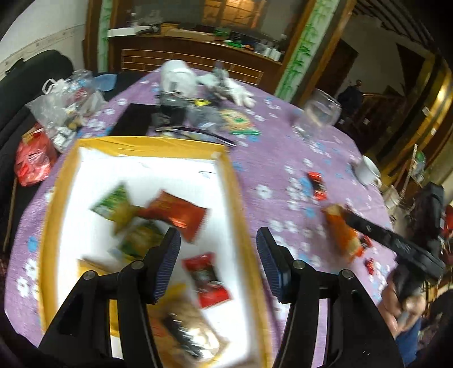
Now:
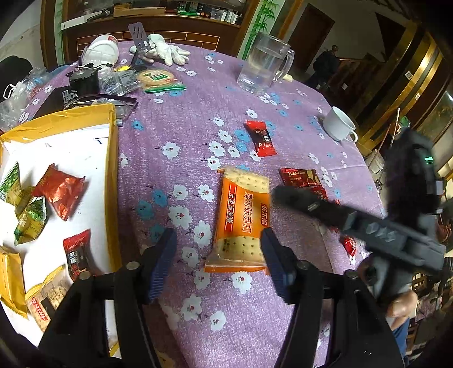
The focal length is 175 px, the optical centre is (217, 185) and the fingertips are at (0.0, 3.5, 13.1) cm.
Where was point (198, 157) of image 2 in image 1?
[282, 199]
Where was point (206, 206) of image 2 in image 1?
[293, 236]
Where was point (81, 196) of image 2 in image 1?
[204, 224]
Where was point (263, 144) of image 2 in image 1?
[319, 191]
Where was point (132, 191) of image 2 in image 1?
[247, 223]
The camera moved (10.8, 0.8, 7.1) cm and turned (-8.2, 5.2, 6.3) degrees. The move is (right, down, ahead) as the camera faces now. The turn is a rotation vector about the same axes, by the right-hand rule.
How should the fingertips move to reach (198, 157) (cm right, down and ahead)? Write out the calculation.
In image 1: (282, 199)
Lens distortion: too large to triangulate
Depth ≈ 21.8 cm
Right of the camera = (x - centre x) * depth / focal length = (198 - 217) * 21.8 / 175 = -2.4 cm
Down from the camera = (y - centre y) * depth / focal length = (157 - 185) * 21.8 / 175 = -3.5 cm
From the fingertips = (right, down, depth) - fingertips = (-2.4, -3.5, 21.8) - (0.0, 3.5, 13.1) = (-2.4, -7.0, 8.7) cm
Between the fingers? no
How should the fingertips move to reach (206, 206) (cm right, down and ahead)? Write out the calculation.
In image 1: (293, 236)
Lens distortion: too large to triangulate
Depth ≈ 18.8 cm
Right of the camera = (x - centre x) * depth / focal length = (206 - 217) * 18.8 / 175 = -1.2 cm
Down from the camera = (y - centre y) * depth / focal length = (206 - 185) * 18.8 / 175 = 2.3 cm
From the fingertips = (right, down, depth) - fingertips = (-1.2, 2.3, 18.8) - (0.0, 3.5, 13.1) = (-1.2, -1.2, 5.7) cm
Between the fingers? no
